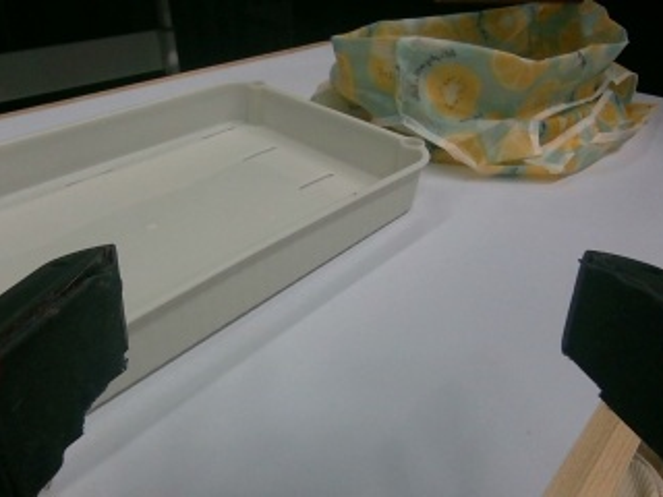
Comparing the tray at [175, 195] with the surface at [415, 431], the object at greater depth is the tray at [175, 195].
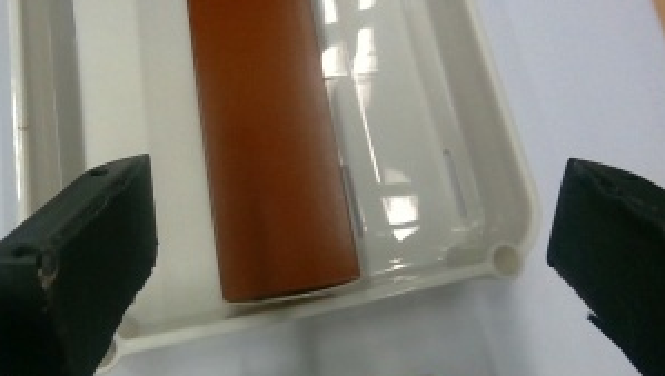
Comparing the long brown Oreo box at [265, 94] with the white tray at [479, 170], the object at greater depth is the white tray.
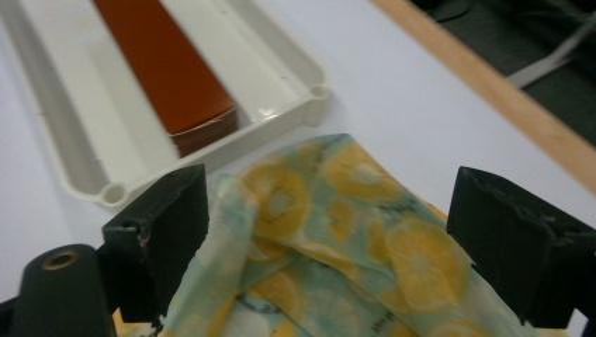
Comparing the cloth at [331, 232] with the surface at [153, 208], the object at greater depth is the cloth at [331, 232].
